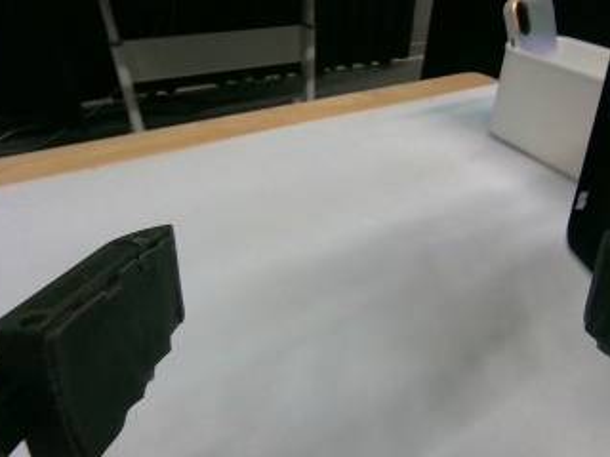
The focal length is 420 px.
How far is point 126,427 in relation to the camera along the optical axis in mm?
199

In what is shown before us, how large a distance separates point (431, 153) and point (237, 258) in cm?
23.4

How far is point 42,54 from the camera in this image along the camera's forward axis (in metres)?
1.445

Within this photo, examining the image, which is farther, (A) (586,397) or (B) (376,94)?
(B) (376,94)

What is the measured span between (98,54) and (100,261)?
178.9cm

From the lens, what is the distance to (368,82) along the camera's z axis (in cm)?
239.5

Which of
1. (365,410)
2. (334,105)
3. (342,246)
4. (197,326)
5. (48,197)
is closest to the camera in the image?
(365,410)

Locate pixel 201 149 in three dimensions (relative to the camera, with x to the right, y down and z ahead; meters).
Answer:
(-0.100, -0.078, 0.417)

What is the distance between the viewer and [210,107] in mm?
2081

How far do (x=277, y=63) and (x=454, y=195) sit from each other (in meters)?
1.672

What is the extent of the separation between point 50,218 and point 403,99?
0.441m

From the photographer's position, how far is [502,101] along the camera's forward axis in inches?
16.21

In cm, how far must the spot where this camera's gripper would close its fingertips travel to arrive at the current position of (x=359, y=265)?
17.2

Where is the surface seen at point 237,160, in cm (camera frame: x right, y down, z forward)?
(-6.3, -6.4, 39.9)

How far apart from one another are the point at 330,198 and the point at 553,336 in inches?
7.56

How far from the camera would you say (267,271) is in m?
0.280

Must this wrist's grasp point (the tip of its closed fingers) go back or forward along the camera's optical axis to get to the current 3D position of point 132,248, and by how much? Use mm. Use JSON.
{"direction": "back", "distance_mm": 32}

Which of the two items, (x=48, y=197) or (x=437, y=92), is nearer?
(x=48, y=197)

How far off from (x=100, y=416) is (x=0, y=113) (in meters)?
2.005

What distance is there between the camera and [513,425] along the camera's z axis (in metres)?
0.192

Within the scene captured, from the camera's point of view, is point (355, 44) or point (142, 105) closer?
point (142, 105)

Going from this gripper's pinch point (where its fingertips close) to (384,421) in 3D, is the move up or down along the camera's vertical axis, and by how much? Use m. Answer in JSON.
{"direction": "down", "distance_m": 0.086}

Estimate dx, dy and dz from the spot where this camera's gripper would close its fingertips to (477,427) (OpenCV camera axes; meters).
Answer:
(0.063, 0.089, 0.080)

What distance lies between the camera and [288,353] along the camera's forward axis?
0.229 m

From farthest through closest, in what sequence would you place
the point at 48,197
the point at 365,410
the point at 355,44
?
the point at 355,44
the point at 48,197
the point at 365,410

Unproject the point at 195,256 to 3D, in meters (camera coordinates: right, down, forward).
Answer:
(-0.074, 0.019, 0.293)

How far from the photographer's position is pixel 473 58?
1.294 meters
